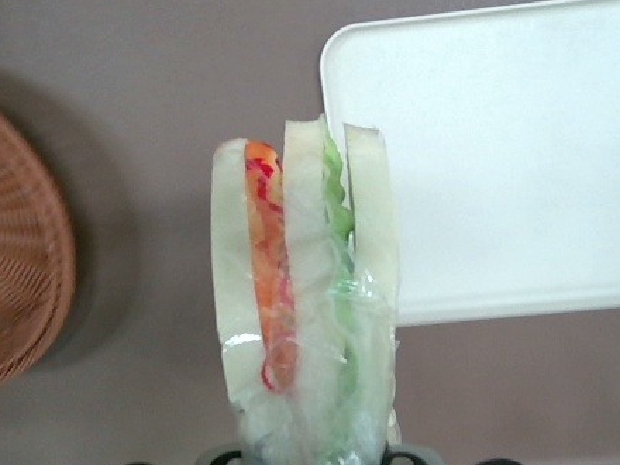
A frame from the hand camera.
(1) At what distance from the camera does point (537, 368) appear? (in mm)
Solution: 511 mm
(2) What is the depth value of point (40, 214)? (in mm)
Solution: 469 mm
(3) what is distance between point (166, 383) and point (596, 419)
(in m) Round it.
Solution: 0.44 m
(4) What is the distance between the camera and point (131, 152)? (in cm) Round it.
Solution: 51 cm
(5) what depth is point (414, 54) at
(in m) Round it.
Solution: 0.45 m
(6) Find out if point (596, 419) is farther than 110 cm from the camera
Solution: nope
